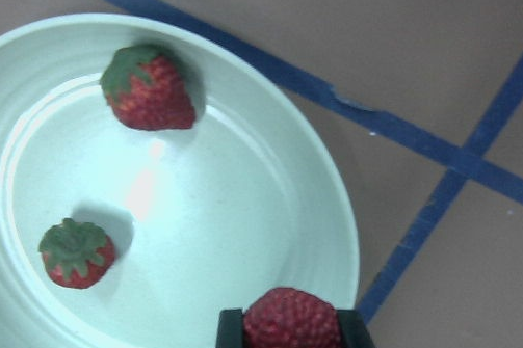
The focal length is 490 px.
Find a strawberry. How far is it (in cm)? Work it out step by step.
Pixel: (141, 84)
Opposite edges: (128, 47), (159, 128)
Span in pixels = √((159 - 128)² + (128 - 47)²) = 87 px
Real span ≈ 3.2 cm
Depth = focal length × real span / span in pixels = 490 × 3.2 / 87 = 18.0 cm
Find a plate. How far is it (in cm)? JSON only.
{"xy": [223, 211], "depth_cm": 22.0}
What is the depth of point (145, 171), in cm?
21.8
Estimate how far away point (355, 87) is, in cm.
19.7
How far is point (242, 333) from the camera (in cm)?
13.7
